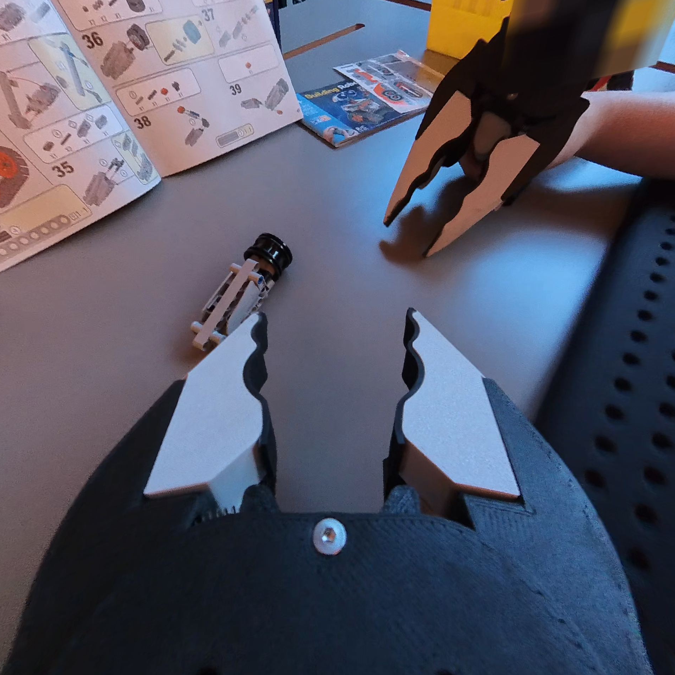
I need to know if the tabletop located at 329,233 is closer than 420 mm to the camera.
Yes.
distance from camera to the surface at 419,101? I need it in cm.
The camera is separated from the surface at 419,101 by 37.4 cm.
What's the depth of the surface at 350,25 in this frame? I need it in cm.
The camera is separated from the surface at 350,25 by 51.9 cm.
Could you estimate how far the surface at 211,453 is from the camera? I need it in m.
Measured from the camera, the surface at 211,453 is 0.068 m away.
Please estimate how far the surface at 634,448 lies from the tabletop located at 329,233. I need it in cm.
distance from the surface at 634,448 to the tabletop located at 329,233 is roughly 24.7 cm
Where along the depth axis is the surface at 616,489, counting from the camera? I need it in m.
The distance between the lens and the surface at 616,489 is 0.141 m.
